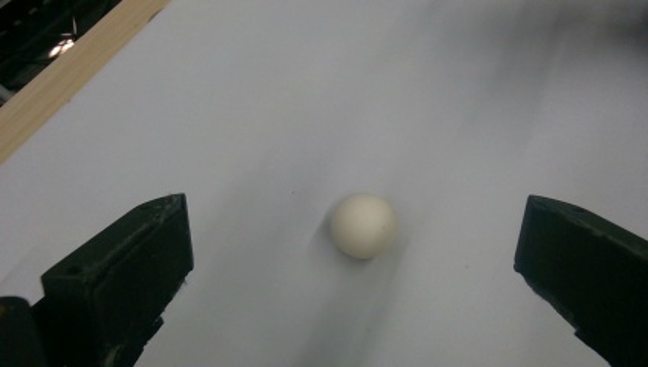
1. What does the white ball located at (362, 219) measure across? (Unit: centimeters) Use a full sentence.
The breadth of the white ball located at (362, 219) is about 3.7 centimeters.
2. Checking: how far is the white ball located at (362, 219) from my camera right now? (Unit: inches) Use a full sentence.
The distance between the lens and the white ball located at (362, 219) is 7.4 inches.
